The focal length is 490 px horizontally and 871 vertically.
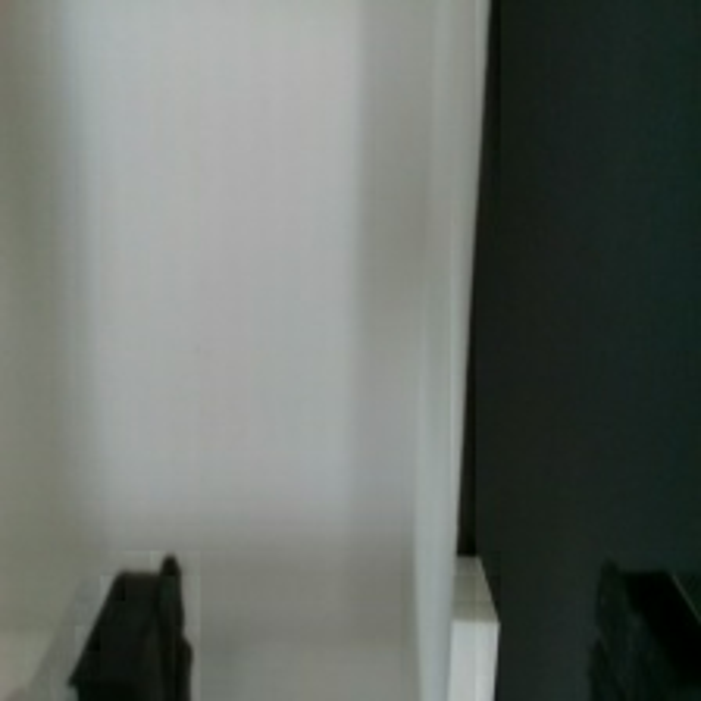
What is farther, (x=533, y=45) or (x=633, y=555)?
(x=633, y=555)

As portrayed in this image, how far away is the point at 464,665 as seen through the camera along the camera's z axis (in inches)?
8.21

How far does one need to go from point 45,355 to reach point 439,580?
0.184 m

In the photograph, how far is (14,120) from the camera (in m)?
0.197

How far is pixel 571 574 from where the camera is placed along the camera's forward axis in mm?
234

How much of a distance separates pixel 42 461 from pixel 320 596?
12.9cm

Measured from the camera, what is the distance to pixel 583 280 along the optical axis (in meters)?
0.210

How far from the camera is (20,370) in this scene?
21.4 cm

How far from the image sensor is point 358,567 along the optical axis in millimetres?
233

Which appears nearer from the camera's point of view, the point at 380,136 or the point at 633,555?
the point at 380,136

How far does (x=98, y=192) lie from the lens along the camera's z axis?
0.203 meters

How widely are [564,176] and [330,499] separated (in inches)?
5.02

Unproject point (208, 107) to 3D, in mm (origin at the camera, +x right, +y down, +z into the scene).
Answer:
(-59, -53, 198)

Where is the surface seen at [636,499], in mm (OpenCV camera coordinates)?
(129, 40, 228)

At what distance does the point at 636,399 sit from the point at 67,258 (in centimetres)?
24.7

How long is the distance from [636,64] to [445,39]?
0.251 ft

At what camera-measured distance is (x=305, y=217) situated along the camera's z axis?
205mm

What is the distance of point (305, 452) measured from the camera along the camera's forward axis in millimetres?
223

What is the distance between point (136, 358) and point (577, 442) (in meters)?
0.196

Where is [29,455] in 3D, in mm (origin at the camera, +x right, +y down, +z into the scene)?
(-145, 28, 220)

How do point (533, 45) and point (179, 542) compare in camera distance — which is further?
point (179, 542)
